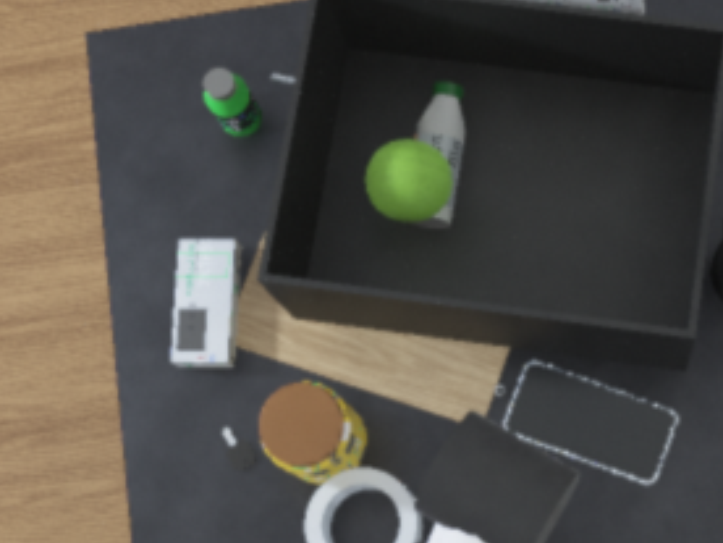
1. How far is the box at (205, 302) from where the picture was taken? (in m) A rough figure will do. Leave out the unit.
1.6
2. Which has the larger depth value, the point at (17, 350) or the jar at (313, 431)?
point at (17, 350)
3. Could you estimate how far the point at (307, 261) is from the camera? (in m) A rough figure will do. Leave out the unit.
1.6
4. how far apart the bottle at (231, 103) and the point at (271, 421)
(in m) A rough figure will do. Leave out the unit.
0.3
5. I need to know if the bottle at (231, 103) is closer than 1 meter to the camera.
no
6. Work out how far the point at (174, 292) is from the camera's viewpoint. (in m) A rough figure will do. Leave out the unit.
1.6
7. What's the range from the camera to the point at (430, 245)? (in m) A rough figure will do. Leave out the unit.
1.6
